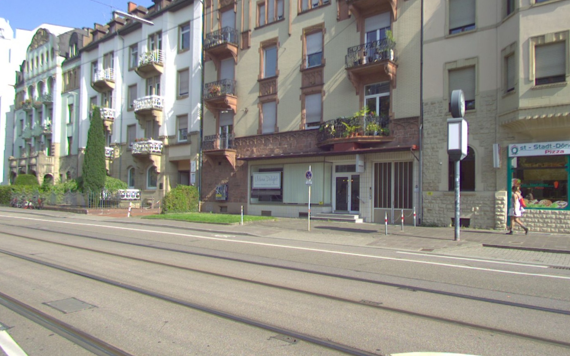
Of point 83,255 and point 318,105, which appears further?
point 318,105

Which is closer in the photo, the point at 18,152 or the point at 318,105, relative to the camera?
the point at 318,105

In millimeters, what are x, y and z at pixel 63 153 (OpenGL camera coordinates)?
(-24155, 2575, -45111)

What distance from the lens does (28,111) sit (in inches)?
1986

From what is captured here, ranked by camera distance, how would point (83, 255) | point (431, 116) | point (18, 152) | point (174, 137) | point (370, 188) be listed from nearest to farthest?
point (83, 255), point (431, 116), point (370, 188), point (174, 137), point (18, 152)

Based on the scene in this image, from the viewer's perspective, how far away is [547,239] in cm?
1391

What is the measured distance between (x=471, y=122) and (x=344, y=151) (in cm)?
611

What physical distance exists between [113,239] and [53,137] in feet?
124

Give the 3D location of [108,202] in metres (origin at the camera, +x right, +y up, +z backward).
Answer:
(-14.24, -1.94, -33.29)

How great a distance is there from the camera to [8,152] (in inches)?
2382

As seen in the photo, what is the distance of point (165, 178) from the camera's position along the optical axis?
106 feet

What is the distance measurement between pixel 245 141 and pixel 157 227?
889cm

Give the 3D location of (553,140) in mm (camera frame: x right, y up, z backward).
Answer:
(10391, 1390, -15855)

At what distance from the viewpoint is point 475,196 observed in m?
17.7

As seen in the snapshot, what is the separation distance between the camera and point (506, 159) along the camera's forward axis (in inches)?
669

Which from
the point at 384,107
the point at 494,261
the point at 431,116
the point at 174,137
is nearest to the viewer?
the point at 494,261

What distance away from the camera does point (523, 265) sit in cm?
1045

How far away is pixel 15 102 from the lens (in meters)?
55.9

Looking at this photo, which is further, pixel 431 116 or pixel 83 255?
pixel 431 116

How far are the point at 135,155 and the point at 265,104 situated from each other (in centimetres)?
1531

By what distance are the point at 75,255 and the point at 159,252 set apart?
1902 mm

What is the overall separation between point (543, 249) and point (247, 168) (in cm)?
1783

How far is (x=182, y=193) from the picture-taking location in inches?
1112
